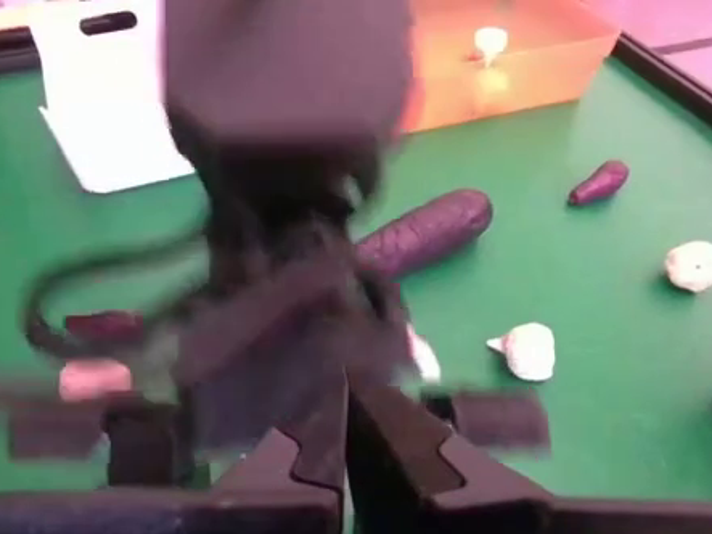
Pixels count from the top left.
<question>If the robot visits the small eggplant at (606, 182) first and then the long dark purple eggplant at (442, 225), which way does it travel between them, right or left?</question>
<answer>left</answer>
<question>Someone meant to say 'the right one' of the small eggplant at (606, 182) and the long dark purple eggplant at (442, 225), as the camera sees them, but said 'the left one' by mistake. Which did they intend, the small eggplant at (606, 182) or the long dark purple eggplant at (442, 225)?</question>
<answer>the small eggplant</answer>
